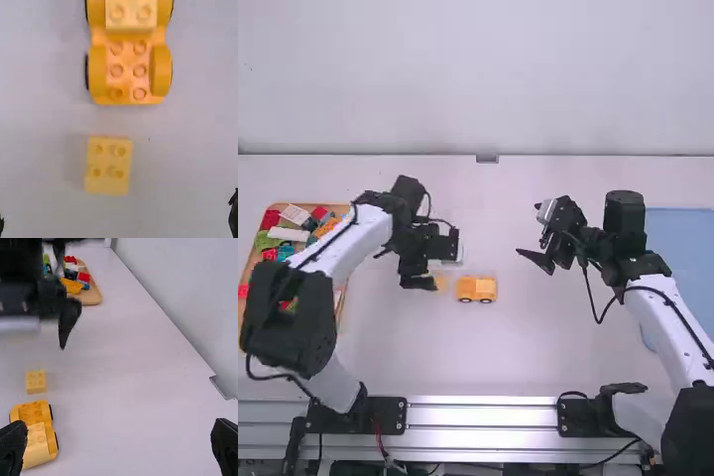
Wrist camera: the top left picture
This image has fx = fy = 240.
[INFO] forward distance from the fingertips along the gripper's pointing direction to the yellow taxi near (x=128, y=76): 3.8 inches
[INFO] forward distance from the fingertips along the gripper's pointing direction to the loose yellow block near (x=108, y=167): 3.0 inches
